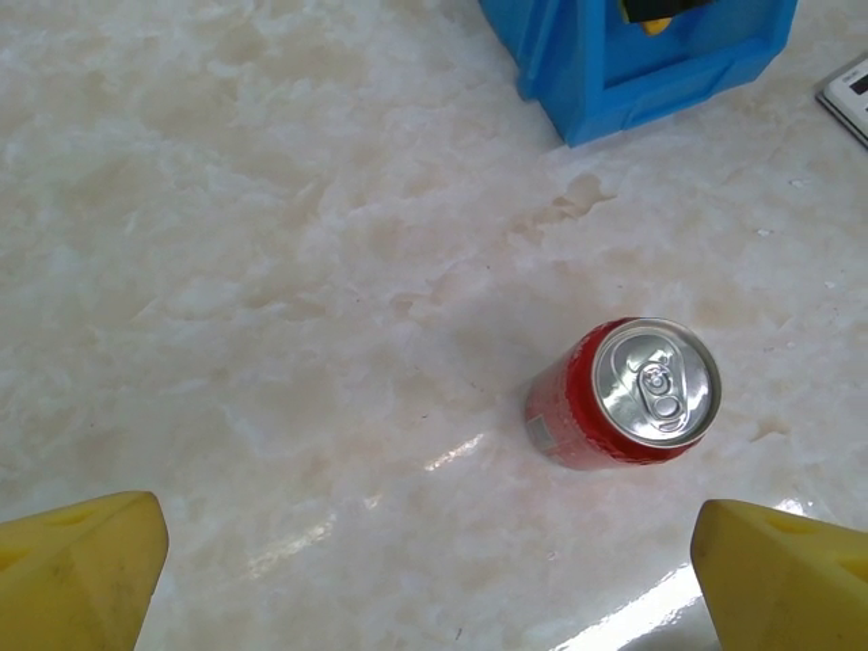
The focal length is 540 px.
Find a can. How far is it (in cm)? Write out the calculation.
Pixel: (631, 396)
Endpoints: (616, 320), (628, 463)
Size in the image = √((628 − 616)² + (463 − 320)²) = 144 px
Actual size ≈ 6.0 cm
Depth = focal length × actual size / size in the image = 540 × 6.0 / 144 = 22.5 cm
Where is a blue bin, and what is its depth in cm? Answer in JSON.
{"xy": [730, 34], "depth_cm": 36.6}
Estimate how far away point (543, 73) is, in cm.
36.0
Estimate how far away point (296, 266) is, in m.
0.351
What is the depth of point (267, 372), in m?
0.330
